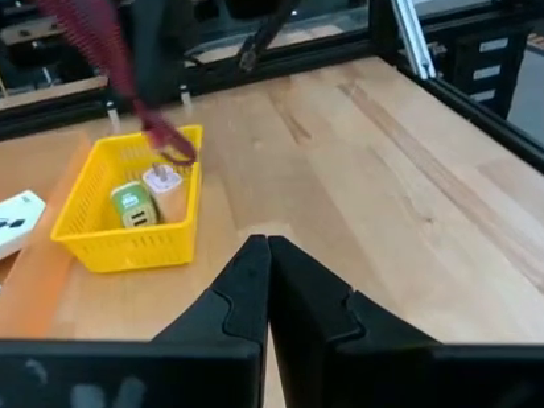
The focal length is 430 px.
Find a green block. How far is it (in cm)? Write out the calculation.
Position in the image: (134, 205)
Edge pixels: (118, 213), (152, 199)
Apparent size = √((152 − 118)² + (213 − 199)²) = 37 px
Physical size ≈ 3.3 cm
Depth = focal length × physical size ÷ apparent size = 430 × 3.3 ÷ 37 = 38.4 cm
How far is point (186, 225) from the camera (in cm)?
31.8
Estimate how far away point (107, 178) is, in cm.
44.2
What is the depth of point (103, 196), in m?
0.423
